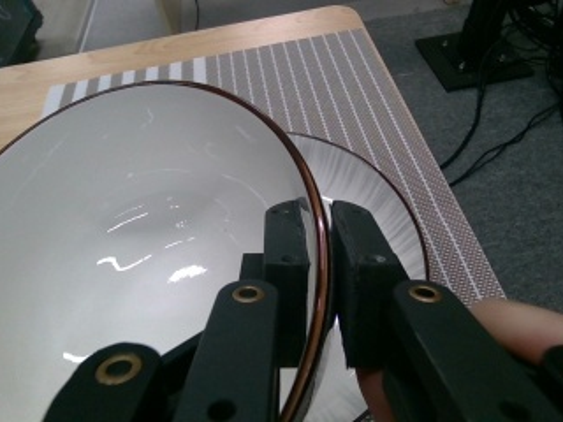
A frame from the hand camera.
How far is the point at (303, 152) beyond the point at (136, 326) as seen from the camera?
7.9 cm
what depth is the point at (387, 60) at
141.9 cm
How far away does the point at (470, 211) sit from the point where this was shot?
101.1 cm
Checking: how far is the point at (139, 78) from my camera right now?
35.7 cm
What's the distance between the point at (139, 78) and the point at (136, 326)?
26.7 cm
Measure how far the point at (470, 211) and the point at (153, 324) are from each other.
101.6 cm
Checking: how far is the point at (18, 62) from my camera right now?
154.1 cm
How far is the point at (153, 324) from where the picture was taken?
16.5 cm
